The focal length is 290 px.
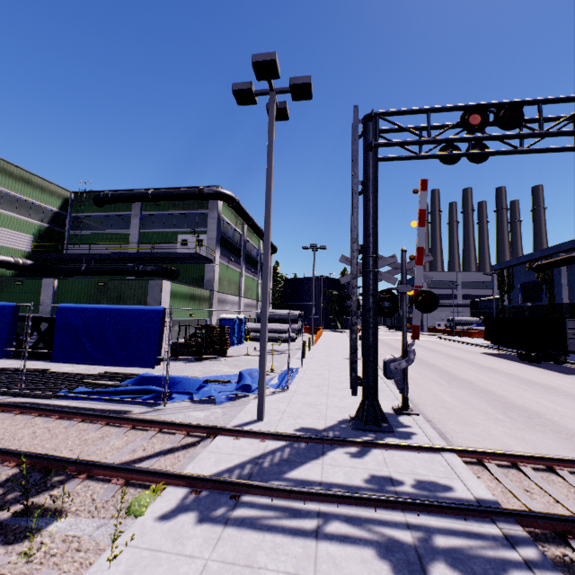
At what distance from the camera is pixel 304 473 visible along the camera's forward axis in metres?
5.29

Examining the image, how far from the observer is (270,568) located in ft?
10.8

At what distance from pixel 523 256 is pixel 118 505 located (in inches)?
1662

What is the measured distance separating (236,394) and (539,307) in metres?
37.2

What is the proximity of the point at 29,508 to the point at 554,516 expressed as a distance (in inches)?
295

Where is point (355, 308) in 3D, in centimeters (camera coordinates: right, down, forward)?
(184, 57, 779)

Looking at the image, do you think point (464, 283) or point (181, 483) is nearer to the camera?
point (181, 483)

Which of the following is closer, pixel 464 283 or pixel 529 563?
pixel 529 563

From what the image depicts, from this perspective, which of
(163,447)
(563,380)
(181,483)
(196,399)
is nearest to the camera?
(181,483)

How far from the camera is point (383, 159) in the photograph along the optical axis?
29.0ft

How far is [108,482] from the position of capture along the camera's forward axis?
16.3ft

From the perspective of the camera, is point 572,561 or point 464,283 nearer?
point 572,561

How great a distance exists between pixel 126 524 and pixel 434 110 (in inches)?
439

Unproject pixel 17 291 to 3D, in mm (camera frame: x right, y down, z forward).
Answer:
(-19016, 285, 20250)

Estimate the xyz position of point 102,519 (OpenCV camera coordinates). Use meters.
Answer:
(-2.69, 3.38, 4.18)

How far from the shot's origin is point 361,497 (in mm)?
4453

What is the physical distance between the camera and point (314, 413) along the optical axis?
8.58 m

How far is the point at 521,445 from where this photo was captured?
743cm

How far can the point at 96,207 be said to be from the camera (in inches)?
1155

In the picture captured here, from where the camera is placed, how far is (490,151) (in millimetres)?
8344

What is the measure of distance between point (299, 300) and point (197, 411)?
59769 millimetres

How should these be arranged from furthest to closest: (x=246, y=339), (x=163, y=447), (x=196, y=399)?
1. (x=246, y=339)
2. (x=196, y=399)
3. (x=163, y=447)

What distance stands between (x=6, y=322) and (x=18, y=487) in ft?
26.0
